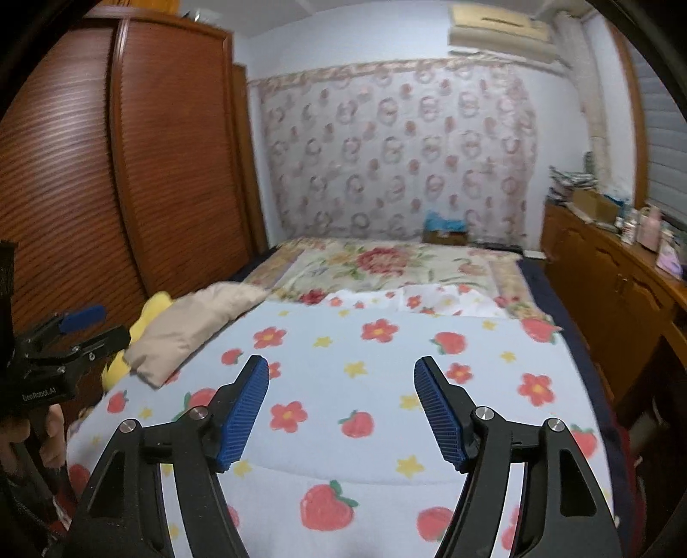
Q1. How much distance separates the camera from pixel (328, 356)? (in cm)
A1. About 33.8 cm.

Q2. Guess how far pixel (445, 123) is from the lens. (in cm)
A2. About 152.7 cm.

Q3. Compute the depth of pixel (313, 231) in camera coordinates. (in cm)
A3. About 223.0 cm.

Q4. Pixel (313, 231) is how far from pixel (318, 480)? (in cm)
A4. About 216.4 cm.

